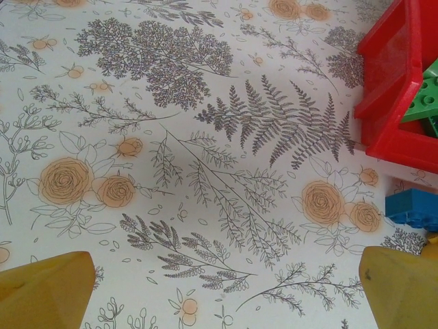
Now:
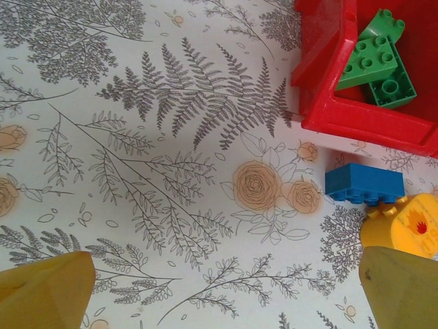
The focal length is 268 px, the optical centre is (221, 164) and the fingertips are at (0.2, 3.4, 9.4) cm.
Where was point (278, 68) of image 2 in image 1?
[342, 103]
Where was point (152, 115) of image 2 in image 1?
[237, 136]
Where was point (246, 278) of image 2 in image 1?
[311, 282]
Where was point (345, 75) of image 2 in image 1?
[408, 110]
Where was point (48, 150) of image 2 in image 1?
[157, 158]
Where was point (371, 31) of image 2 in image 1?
[432, 72]
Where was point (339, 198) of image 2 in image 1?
[399, 221]
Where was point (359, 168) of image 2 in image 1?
[420, 193]
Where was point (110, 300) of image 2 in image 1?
[199, 284]
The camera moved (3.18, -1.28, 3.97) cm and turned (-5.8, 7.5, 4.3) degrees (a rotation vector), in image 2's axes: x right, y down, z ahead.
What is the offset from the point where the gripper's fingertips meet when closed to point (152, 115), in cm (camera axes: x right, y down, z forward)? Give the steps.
Same point in image 1: (237, 136)
Lens distortion: small
Without the rotation = (237, 136) rotated by (5.8, -7.5, -4.3) degrees = (199, 108)
Disparity in x = 199 - 152 = 47 px
Pixels from centre = 199 - 221 = -22 px
Depth = (focal length * move right - pixels from centre * move ahead) / disparity = (268 * 3.18 - (-22) * 3.97) / 47 = (852.24 - (-87.34)) / 47 = 939.58 / 47 = 20.0 cm
Right of the camera = (x - centre x) * depth / focal length = (152 - 221) * 20.0 / 268 = -5.1 cm
Down from the camera = (y - centre y) * depth / focal length = (115 - 164) * 20.0 / 268 = -3.7 cm
From the fingertips = (right, down, depth) - fingertips = (-5.1, -3.7, 20.0) - (0.2, 3.4, 9.4) = (-5.3, -7.1, 10.6) cm
Would closing now pinch that exact spot? no
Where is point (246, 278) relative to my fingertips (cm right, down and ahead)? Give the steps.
Same point in image 1: (311, 282)
Lens distortion: small
Without the rotation = (311, 282) rotated by (5.8, -7.5, -4.3) degrees = (278, 242)
Disparity in y = 242 - 278 = -36 px
Pixels from centre = 242 - 164 = 78 px
Depth = (focal length * move down - pixels from centre * move ahead) / disparity = (268 * (-1.28) - 78 * 3.97) / (-36) = (-343.04 - 309.66) / (-36) = -652.7 / (-36) = 18.1 cm
Right of the camera = (x - centre x) * depth / focal length = (246 - 221) * 18.1 / 268 = 1.7 cm
Down from the camera = (y - centre y) * depth / focal length = (278 - 164) * 18.1 / 268 = 7.7 cm
From the fingertips = (right, down, depth) - fingertips = (1.7, 7.7, 18.1) - (0.2, 3.4, 9.4) = (1.5, 4.3, 8.7) cm
Would closing now pinch that exact spot? no
